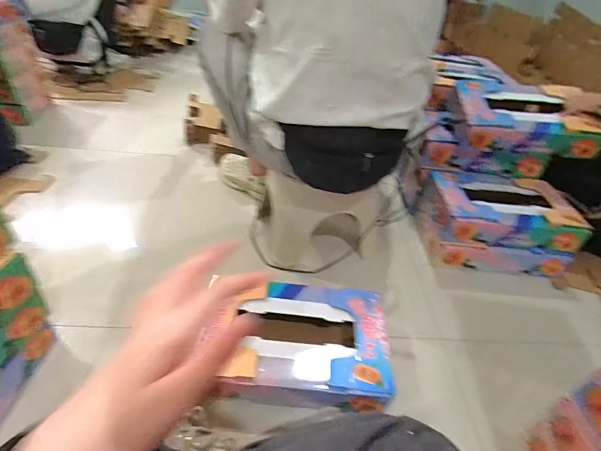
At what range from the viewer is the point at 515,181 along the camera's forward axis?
3.827ft

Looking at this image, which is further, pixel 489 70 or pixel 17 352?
pixel 489 70

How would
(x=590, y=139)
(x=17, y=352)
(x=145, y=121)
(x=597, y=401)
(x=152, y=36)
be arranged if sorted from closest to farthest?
1. (x=597, y=401)
2. (x=17, y=352)
3. (x=590, y=139)
4. (x=145, y=121)
5. (x=152, y=36)

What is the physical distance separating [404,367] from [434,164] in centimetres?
70.0

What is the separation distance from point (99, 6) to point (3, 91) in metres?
0.740

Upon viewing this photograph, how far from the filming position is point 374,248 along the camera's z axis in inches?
43.42

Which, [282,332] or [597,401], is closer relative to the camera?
[597,401]

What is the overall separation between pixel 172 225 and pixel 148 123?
2.787 ft

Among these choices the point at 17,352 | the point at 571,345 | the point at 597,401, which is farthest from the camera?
the point at 571,345

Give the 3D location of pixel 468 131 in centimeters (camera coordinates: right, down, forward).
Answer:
(50.1, -28.2, 105.7)

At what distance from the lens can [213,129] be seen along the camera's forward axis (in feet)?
5.018

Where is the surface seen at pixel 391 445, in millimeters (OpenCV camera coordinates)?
(120, 292, 470)

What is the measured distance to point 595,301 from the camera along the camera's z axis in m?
1.033

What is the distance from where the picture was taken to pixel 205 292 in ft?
0.738

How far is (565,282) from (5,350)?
1.456 meters

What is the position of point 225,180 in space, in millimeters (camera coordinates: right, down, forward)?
(-279, -165, 1310)

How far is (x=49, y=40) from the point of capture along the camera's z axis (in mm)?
1709

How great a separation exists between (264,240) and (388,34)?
2.066ft

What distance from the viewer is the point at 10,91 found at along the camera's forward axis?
1.389 metres

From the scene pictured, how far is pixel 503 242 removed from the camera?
1.044 m

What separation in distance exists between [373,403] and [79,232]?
1.154 m

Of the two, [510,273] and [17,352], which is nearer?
[17,352]

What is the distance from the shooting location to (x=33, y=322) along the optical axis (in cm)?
68.5
